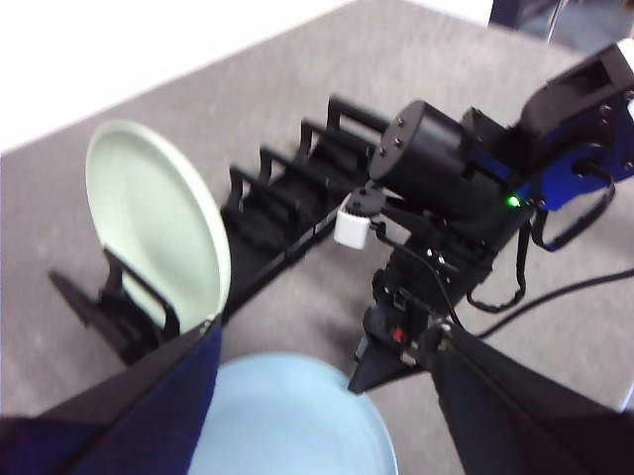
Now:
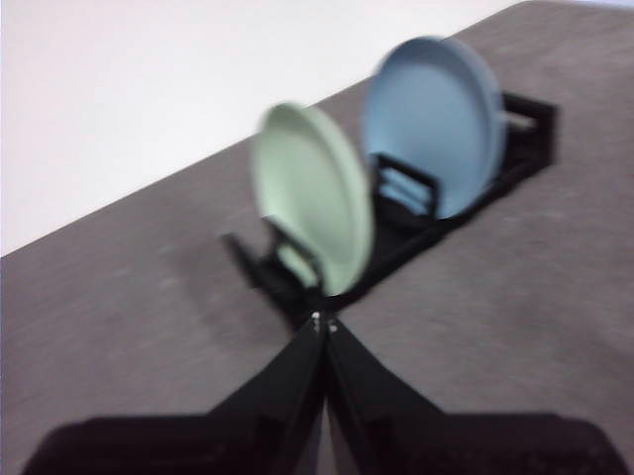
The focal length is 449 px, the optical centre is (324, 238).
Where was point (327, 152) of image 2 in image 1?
[176, 182]
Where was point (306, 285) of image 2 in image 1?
[156, 322]
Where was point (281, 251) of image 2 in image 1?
[126, 282]
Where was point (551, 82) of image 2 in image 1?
[397, 88]
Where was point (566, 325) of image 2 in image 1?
hidden
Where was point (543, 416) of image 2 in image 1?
on the gripper
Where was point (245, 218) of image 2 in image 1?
[73, 231]
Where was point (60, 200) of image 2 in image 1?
out of view
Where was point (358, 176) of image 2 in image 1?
[215, 222]
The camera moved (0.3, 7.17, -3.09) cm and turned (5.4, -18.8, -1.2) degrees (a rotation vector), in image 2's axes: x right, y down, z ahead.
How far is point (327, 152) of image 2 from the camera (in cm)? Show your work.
Same point in image 1: (176, 182)
Lens distortion: small
Corrected for the turn = (176, 182) rotated by (-5.4, 18.8, 1.2) degrees = (330, 225)
Parallax in y = 225 - 152 = 73 px
Pixels from centre = 225 - 238 = -13 px
Depth = (focal length × move down - pixels from centre × move ahead) / parallax = (449 × 7.17 - (-13) × (-3.09)) / 73 = (3219.33 - 40.17) / 73 = 3179.16 / 73 = 43.6 cm
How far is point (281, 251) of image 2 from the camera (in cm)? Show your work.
Same point in image 1: (126, 282)
Lens distortion: small
Corrected for the turn = (126, 282) rotated by (-5.4, 18.8, 1.2) degrees = (282, 318)
Parallax in y = 318 - 251 = 67 px
Pixels from centre = 318 - 238 = 80 px
Depth = (focal length × move down - pixels from centre × move ahead) / parallax = (449 × 7.17 - 80 × (-3.09)) / 67 = (3219.33 - (-247.2)) / 67 = 3466.53 / 67 = 51.7 cm
